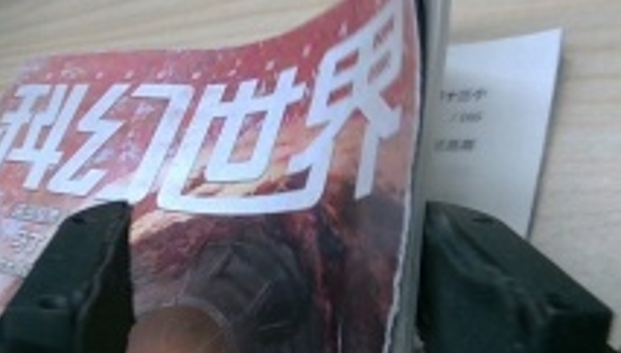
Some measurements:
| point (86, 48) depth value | 0.232 m. |
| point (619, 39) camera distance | 0.147 m. |
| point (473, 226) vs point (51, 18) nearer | Point (473, 226). |
